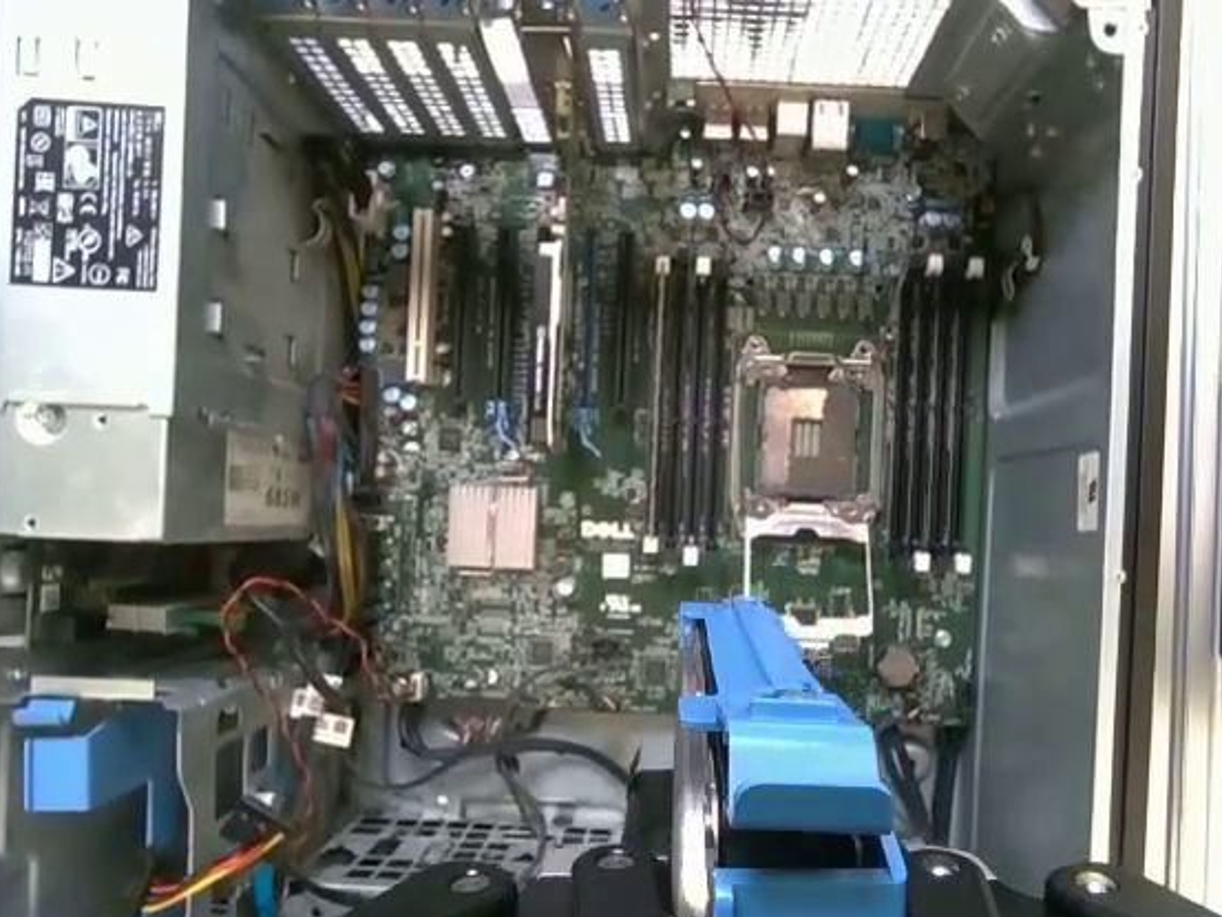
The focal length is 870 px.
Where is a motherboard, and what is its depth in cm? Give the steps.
Position in the image: (681, 376)
Edge pixels: (361, 413), (981, 428)
Apparent span = sqrt((981 - 361)**2 + (428 - 413)**2) = 620 px
True span ~ 31.4 cm
Depth = focal length * true span / apparent span = 870 * 31.4 / 620 = 44.1 cm
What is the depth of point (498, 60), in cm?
35.8
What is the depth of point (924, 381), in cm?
44.1
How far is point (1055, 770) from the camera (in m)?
0.35
